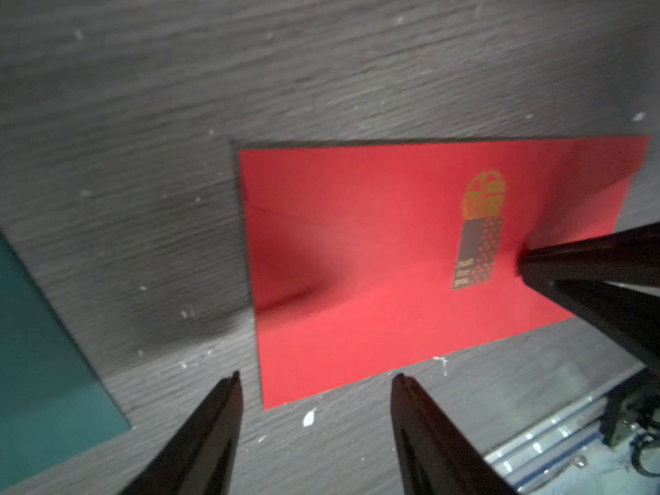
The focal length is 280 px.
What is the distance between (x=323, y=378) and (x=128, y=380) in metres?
0.083

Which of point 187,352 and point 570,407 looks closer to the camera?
point 187,352

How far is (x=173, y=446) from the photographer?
6.3 cm

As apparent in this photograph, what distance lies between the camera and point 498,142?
0.127m

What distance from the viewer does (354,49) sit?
0.092 m

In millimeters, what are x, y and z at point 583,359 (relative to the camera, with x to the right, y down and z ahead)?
(192, 80, 230)

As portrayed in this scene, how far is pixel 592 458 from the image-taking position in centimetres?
29.6

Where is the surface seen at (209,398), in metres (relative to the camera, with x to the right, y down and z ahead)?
(-0.035, 0.041, 0.078)

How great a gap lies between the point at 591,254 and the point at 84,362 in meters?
0.204

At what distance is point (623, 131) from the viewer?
0.157m

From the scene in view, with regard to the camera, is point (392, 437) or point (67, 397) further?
point (392, 437)

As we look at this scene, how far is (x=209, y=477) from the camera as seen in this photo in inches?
2.87

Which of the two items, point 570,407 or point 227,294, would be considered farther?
point 570,407

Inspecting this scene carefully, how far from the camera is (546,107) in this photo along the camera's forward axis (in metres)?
0.132

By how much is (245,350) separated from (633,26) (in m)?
0.221

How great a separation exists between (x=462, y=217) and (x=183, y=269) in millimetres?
122

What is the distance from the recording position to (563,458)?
271mm

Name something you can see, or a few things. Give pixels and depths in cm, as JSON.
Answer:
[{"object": "shared red envelope", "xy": [358, 257], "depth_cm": 12.1}]
